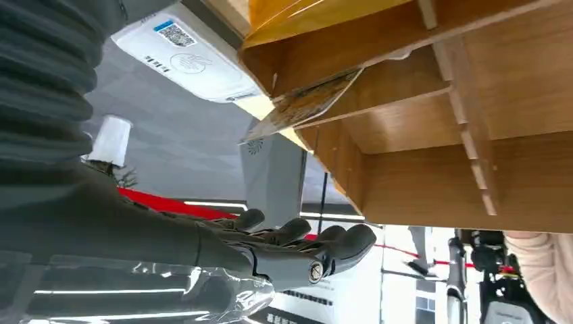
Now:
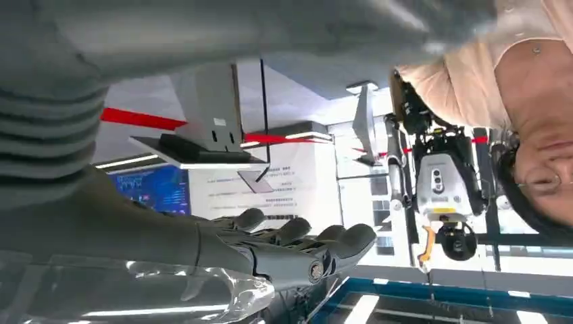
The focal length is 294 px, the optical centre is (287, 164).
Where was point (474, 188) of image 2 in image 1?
out of view
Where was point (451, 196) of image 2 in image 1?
out of view
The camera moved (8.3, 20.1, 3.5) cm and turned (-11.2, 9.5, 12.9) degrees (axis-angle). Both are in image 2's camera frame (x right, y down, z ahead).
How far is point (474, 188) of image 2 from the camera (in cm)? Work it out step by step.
In image 1: out of view, so can't triangulate
Estimated depth ≈ 152.3 cm
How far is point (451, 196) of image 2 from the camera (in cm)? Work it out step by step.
In image 1: out of view, so can't triangulate
Estimated depth ≈ 154.7 cm
